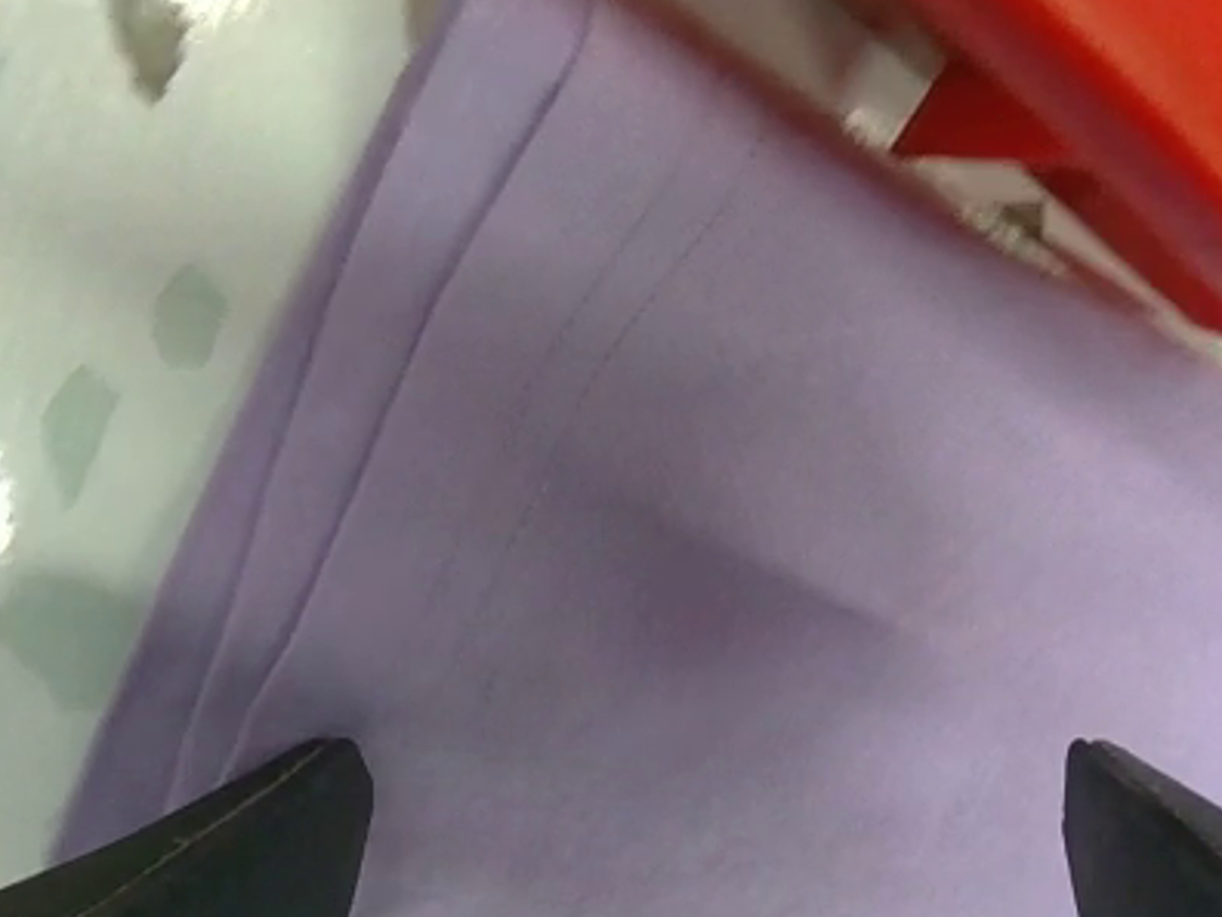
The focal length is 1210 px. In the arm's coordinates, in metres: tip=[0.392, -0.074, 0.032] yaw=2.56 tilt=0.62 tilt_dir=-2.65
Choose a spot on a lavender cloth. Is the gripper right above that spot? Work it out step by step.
Lavender cloth: at (711, 529)
Spot straight below the gripper: (667, 702)
Offset right in the picture ≈ 0.006 m
Offset up in the picture ≈ 0.024 m
Picture right, in the arm's axes = (cos(yaw), sin(yaw)) = (cos(2.56), sin(2.56)) = (-0.836, 0.549)
Picture up, in the arm's axes = (-sin(yaw), cos(yaw)) = (-0.549, -0.836)
Move = offset right × picture right + offset up × picture up = 0.006 × (-0.836, 0.549) + 0.024 × (-0.549, -0.836) = (-0.018, -0.017) m
Goal = tip + move = (0.392, -0.074) + (-0.018, -0.017) = (0.374, -0.091) m
Distance to move = √((-0.018)² + (-0.017)²) = 0.025 m
Lined up (within 0.02 m)? 0.025 ≥ 0.02, so no
